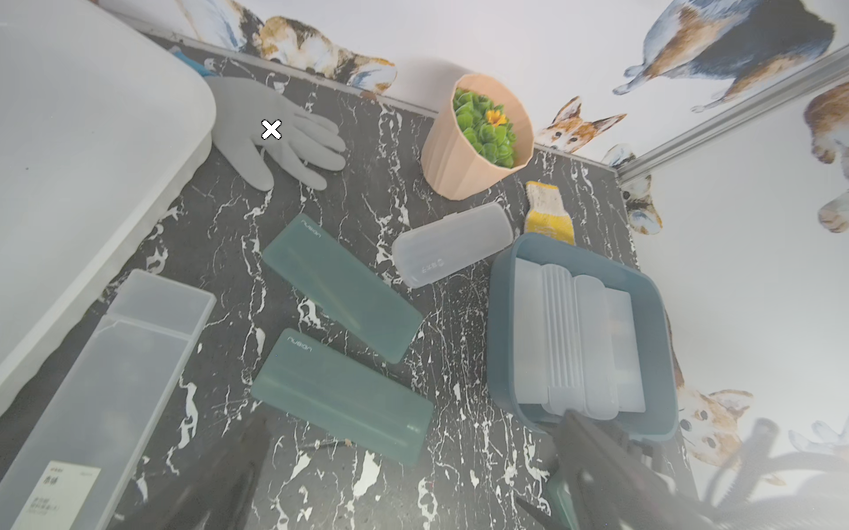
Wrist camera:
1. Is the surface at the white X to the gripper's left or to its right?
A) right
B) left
B) left
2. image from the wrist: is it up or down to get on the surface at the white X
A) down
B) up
B) up
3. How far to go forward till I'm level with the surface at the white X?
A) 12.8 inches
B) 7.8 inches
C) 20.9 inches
A) 12.8 inches
